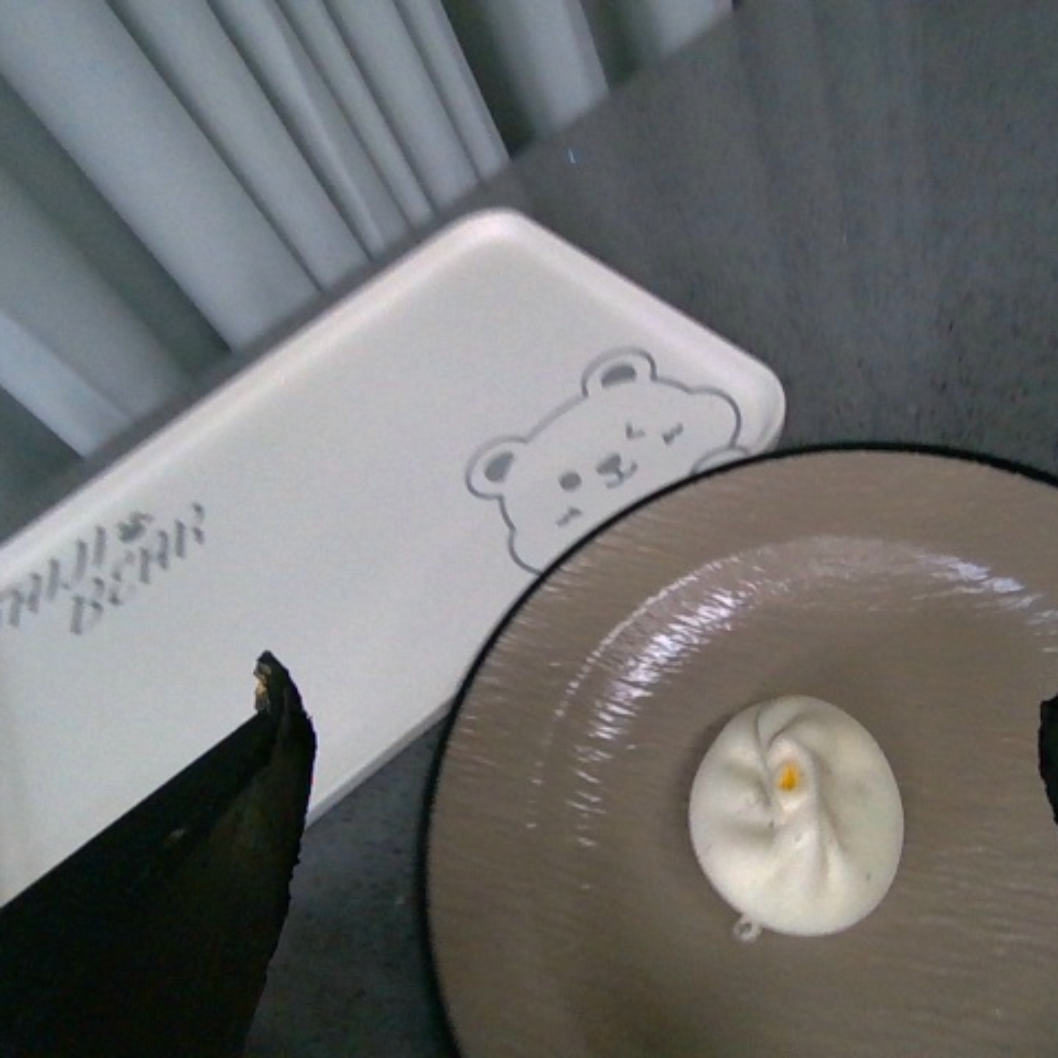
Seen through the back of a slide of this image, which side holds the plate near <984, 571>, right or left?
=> left
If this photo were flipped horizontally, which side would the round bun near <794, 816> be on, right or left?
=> left
